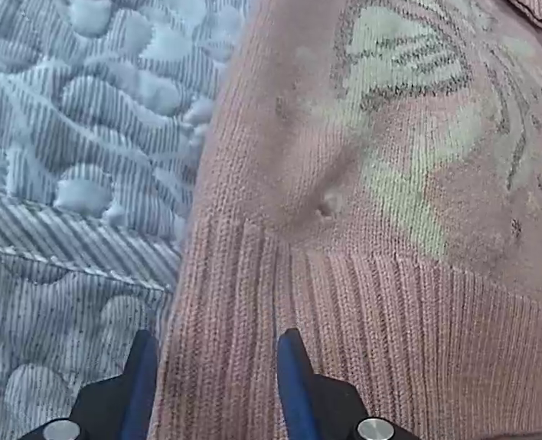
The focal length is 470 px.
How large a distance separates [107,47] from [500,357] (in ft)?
0.720

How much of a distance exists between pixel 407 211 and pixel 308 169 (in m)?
0.047

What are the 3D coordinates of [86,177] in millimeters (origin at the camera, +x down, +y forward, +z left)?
(-13, 138, 57)

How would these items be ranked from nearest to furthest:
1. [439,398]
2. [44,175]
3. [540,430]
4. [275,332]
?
[44,175] < [275,332] < [439,398] < [540,430]

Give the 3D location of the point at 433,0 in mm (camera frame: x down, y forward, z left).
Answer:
(-133, 255, -103)

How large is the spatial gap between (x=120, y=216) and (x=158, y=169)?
21 mm

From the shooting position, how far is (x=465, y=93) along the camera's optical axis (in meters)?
0.225

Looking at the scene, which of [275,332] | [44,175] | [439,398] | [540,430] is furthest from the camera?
[540,430]

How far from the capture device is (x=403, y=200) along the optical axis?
190mm

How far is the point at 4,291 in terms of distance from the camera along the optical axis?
12.2 centimetres

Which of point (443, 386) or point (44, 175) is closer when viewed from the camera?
point (44, 175)

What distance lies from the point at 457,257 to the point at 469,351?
0.138ft

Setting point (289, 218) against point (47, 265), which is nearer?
point (47, 265)

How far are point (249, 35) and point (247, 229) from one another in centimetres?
8.0

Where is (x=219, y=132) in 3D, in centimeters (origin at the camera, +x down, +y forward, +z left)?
(-3.0, 15.9, 1.7)

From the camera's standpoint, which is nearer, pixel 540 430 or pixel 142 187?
pixel 142 187

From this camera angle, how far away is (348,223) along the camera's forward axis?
0.182 metres

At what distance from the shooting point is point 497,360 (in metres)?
0.203

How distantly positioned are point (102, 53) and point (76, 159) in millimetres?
39

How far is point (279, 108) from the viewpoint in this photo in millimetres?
175

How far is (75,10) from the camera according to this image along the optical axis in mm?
143

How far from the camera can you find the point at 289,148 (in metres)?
0.174

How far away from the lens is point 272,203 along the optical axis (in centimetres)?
16.2
